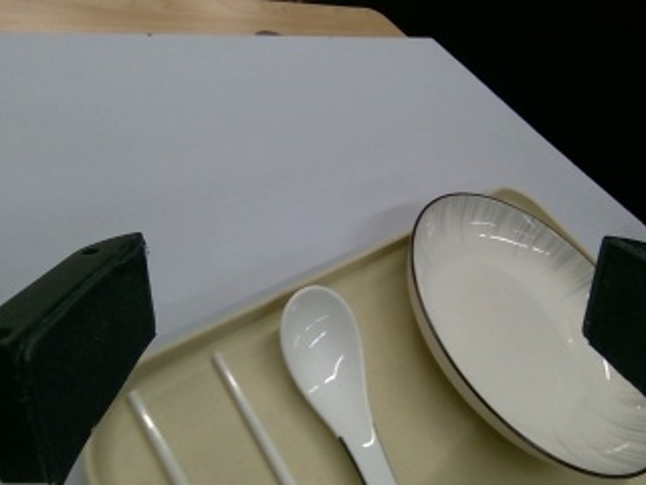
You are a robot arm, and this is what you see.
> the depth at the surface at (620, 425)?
0.249 meters
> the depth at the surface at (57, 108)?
0.255 meters
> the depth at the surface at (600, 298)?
0.088 meters
